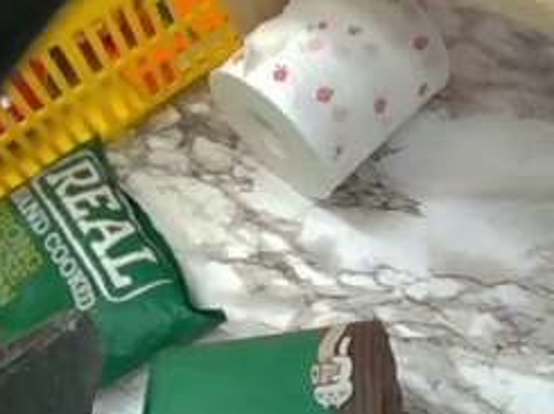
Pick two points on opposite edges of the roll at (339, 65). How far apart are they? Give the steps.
Real size ≈ 9.7 cm
Edge pixels: (286, 9), (397, 125)
Apparent size = √((397 - 286)² + (125 - 9)²) = 161 px
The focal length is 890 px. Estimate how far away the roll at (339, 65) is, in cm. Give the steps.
Depth = focal length × real size / apparent size = 890 × 9.7 / 161 = 53.6 cm
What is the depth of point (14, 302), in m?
0.551
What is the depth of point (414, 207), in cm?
58.5
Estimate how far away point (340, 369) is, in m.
0.418
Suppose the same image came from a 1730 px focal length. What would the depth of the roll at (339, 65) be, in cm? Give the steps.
Depth = focal length × real size / apparent size = 1730 × 9.7 / 161 = 104.2 cm
